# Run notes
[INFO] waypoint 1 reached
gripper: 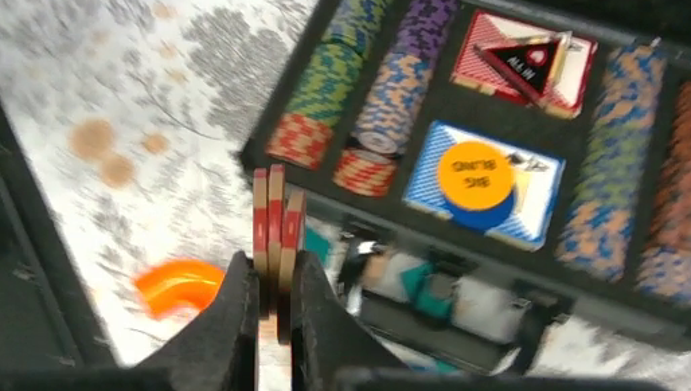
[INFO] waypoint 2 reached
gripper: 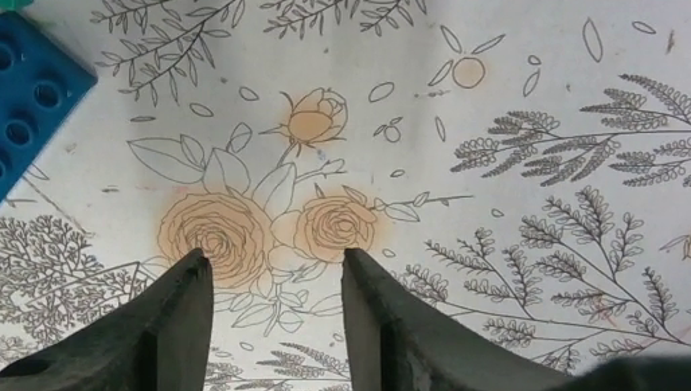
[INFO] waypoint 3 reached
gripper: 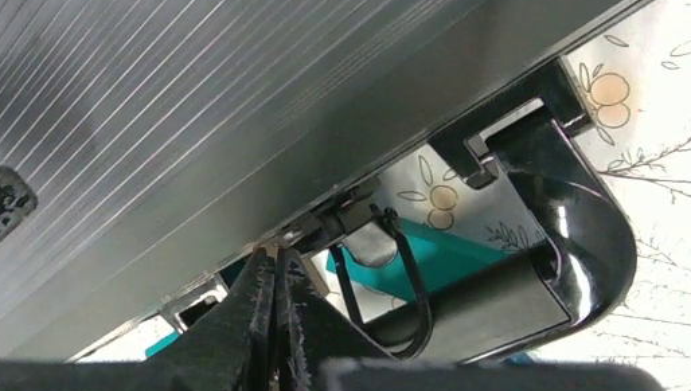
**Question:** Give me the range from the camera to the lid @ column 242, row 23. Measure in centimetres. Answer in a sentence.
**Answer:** From the viewpoint of this photo, the lid @ column 242, row 23 is 11.5cm away.

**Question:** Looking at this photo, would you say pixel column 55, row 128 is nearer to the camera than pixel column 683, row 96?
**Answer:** yes

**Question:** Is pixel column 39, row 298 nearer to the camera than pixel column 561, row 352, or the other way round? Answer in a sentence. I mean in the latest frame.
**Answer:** When pixel column 561, row 352 and pixel column 39, row 298 are compared by distance to the camera, the closer is pixel column 39, row 298.

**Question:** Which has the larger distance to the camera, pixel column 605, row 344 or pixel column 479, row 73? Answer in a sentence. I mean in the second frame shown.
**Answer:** Of pixel column 605, row 344 and pixel column 479, row 73, the camera is farther from pixel column 605, row 344.

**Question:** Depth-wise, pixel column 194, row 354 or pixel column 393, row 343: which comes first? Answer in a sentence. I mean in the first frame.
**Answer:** Looking at pixel column 194, row 354 and pixel column 393, row 343, the camera sits closer to pixel column 194, row 354.

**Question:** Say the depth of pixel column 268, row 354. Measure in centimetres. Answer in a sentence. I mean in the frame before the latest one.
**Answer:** Along the camera's viewing axis, pixel column 268, row 354 is 21.9cm out.

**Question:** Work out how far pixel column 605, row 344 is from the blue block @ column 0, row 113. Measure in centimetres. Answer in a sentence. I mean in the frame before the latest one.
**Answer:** The distance separating pixel column 605, row 344 and the blue block @ column 0, row 113 is roughly 22.0cm.

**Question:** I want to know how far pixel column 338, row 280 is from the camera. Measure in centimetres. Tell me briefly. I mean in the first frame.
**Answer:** Pixel column 338, row 280 is at a depth of 39.8cm.

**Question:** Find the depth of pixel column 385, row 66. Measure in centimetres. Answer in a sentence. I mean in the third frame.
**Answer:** Relative to the camera, pixel column 385, row 66 sits at a depth of 10.5cm.

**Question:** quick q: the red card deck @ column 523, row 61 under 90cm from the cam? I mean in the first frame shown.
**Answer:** yes

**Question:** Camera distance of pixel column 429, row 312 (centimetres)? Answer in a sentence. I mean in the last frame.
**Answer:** The camera sees pixel column 429, row 312 at a depth of 17.8cm.

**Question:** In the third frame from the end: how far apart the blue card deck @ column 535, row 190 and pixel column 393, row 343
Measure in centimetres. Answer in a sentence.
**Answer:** The 3D distance between the blue card deck @ column 535, row 190 and pixel column 393, row 343 comes to 13.9cm.

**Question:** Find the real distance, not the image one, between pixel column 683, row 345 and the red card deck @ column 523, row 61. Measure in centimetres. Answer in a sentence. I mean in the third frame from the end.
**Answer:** The segment joining pixel column 683, row 345 and the red card deck @ column 523, row 61 has a length of 21.5cm.

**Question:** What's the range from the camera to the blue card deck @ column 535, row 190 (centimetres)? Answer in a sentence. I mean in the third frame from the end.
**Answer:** Seen from the camera, the blue card deck @ column 535, row 190 lies at a depth of 40.2cm.

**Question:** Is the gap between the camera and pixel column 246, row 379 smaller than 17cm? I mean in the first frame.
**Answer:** yes

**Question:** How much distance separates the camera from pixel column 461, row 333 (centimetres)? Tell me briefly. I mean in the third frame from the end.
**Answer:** The camera is separated from pixel column 461, row 333 by 38.7cm.

